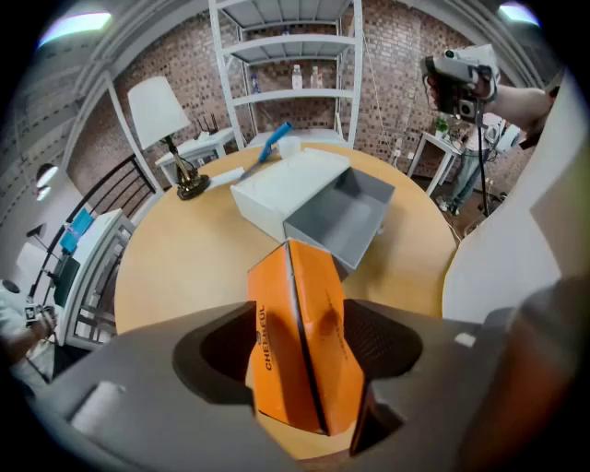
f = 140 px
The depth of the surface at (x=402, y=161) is 1514 mm.
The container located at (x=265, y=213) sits 227 mm from the camera.
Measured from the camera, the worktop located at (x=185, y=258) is 244 mm away.
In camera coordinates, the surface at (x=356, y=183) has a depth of 332 mm.
